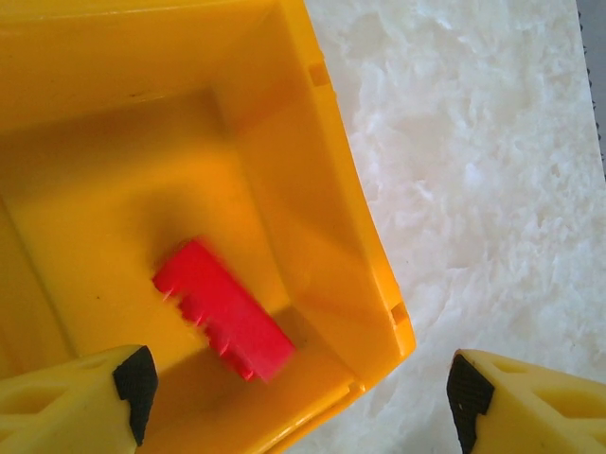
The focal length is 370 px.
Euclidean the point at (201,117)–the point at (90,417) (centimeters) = 14.2
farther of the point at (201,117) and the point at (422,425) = point at (422,425)
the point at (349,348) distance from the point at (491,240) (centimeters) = 17.5
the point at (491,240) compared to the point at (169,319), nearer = point at (169,319)
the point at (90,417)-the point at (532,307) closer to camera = point at (90,417)
